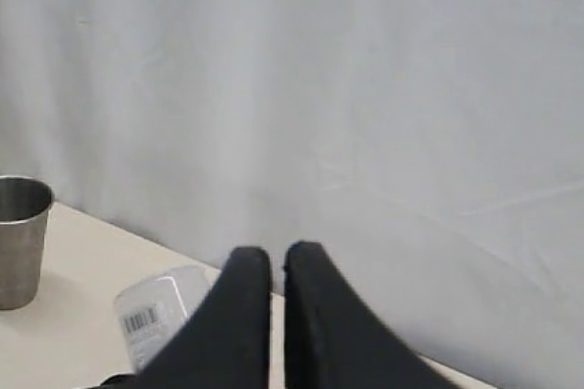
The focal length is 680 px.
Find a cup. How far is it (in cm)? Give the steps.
Position in the image: (7, 206)
Endpoints: (7, 176), (7, 309)
Span in pixels = 309 - 176 = 133 px
Real span: about 14.3 cm
Depth = focal length * real span / span in pixels = 680 * 14.3 / 133 = 73.1 cm
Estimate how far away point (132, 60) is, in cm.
80.6
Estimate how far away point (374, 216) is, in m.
0.763
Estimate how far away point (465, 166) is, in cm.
70.3
